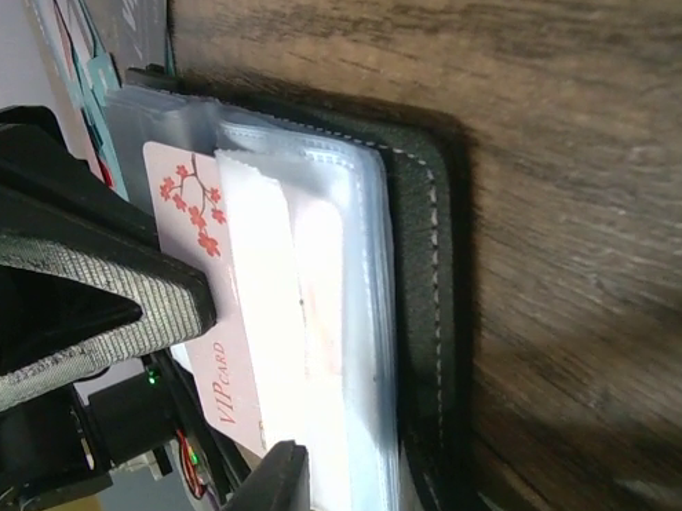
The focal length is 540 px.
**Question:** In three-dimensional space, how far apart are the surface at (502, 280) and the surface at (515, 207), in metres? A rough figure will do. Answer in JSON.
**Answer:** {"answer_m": 0.01}

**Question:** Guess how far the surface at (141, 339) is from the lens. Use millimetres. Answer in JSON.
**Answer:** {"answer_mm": 128}

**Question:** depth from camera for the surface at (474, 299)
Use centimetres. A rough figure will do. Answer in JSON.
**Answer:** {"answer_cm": 7}

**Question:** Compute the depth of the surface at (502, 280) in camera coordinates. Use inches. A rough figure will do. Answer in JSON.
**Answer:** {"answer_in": 3}

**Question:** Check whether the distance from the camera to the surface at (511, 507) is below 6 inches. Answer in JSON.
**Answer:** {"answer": true}

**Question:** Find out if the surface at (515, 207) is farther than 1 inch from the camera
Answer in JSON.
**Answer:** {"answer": true}

